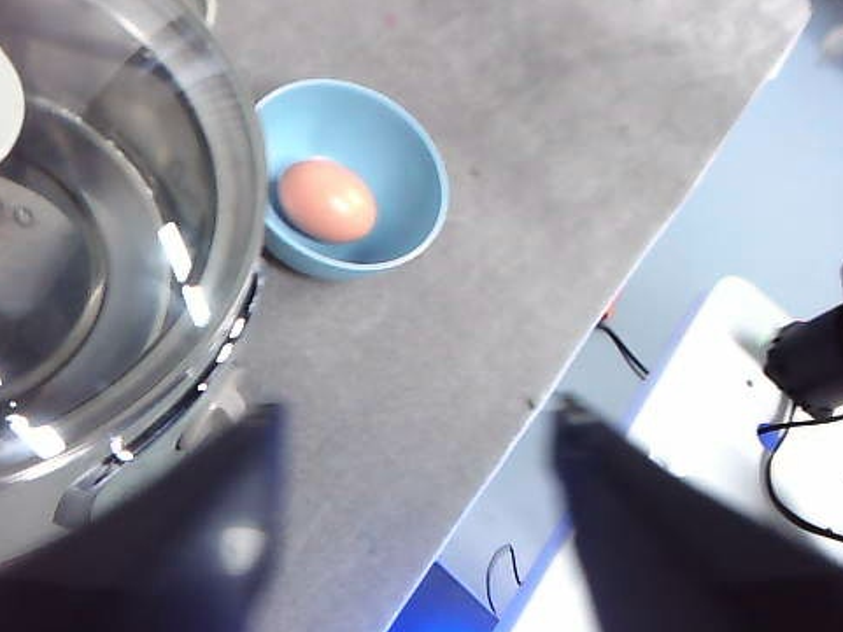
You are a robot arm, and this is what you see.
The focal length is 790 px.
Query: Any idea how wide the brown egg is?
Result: approximately 5.9 cm
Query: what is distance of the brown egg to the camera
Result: approximately 44.4 cm
